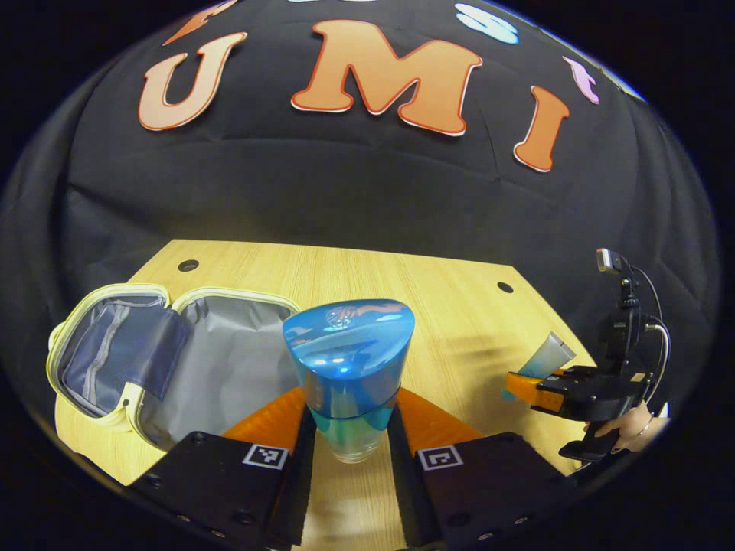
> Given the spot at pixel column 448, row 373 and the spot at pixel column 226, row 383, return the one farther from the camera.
spot at pixel column 448, row 373
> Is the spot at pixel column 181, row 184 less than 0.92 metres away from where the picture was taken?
Yep.
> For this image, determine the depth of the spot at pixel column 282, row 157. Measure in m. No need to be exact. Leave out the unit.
0.43
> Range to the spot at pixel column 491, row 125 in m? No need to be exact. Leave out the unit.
0.41
